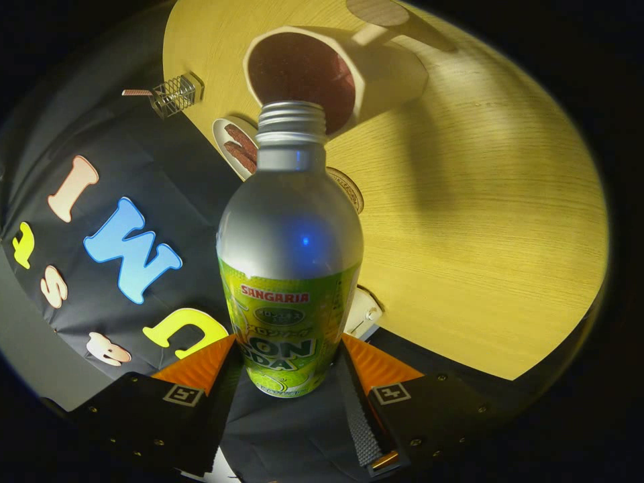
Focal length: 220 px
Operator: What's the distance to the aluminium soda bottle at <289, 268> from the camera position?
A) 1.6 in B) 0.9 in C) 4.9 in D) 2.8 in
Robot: D)
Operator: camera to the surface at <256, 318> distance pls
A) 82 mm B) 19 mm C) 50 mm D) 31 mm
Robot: A)
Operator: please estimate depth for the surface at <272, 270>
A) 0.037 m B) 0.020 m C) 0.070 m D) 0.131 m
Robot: C)
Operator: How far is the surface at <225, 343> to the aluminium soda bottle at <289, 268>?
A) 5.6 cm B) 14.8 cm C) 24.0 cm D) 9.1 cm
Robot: D)
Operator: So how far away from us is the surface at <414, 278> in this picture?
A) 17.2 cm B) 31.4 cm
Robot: B)
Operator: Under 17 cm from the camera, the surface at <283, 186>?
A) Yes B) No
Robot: A)
